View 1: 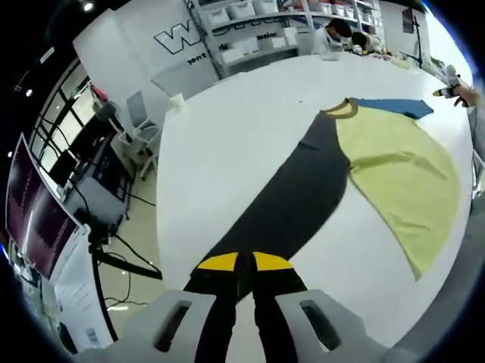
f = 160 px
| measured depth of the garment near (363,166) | 9.2 inches |
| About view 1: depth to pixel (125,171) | 69.5 inches |
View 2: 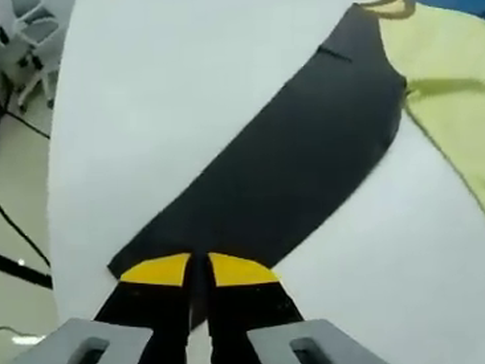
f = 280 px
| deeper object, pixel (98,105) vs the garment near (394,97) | Pixel (98,105) |
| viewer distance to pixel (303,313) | 7.2 inches |
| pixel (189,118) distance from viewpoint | 11.2 inches |
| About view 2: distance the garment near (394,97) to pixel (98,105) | 13.7 inches |
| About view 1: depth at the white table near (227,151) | 15.0 inches |
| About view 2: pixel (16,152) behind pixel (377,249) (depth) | 45.9 inches |
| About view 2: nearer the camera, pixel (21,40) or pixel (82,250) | Pixel (82,250) |
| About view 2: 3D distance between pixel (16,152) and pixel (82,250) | 67.9 inches |
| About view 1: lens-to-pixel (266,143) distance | 14.1 inches |
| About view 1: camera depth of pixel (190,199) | 12.7 inches |
